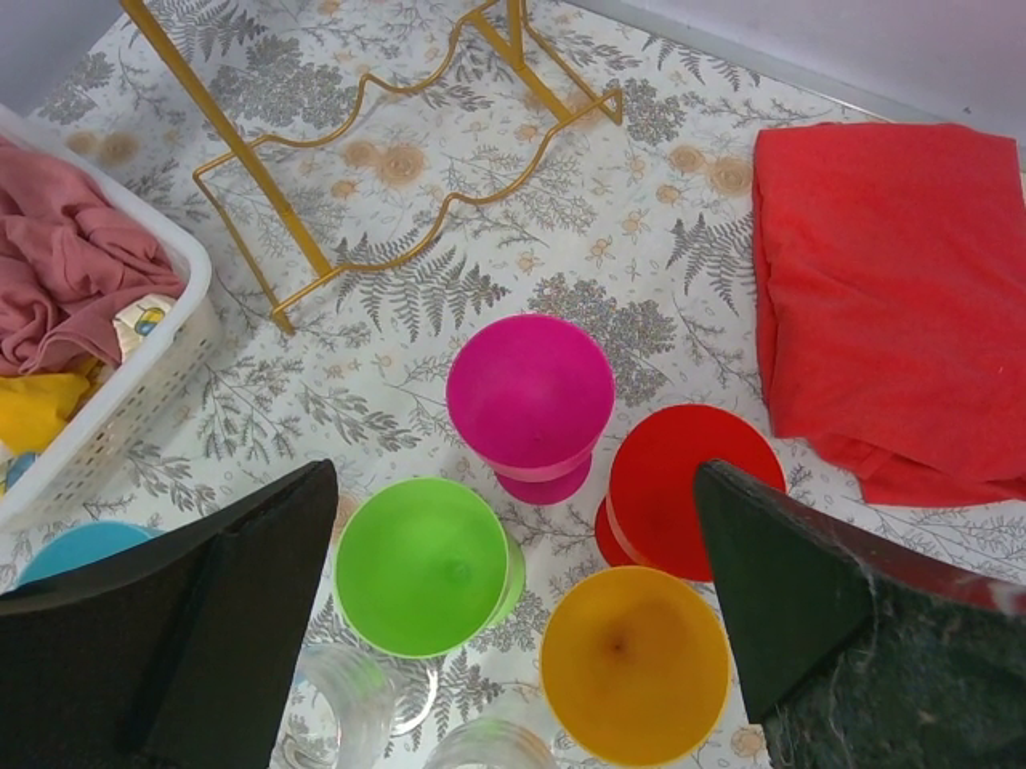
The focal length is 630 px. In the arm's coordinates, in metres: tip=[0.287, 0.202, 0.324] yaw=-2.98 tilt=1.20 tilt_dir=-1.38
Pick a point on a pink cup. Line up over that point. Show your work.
Pink cup: pixel (533, 388)
Spot straight below the gripper: (556, 560)
Error right in the image ≈ -0.010 m
Error up in the image ≈ 0.099 m
Image right, in the arm's axes = (cos(yaw), sin(yaw)) = (cos(-2.98), sin(-2.98)) = (-0.987, -0.161)
Image up, in the arm's axes = (-sin(yaw), cos(yaw)) = (0.161, -0.987)
Move = error right · image right + error up · image up = -0.010 · (-0.987, -0.161) + 0.099 · (0.161, -0.987) = (0.026, -0.096) m
New position = tip + move = (0.287, 0.202) + (0.026, -0.096) = (0.313, 0.106) m
Length of the move = √(0.026² + (-0.096)²) = 0.099 m
Lined up to begin with (within 0.02 m)? 0.099 ≥ 0.02, so no
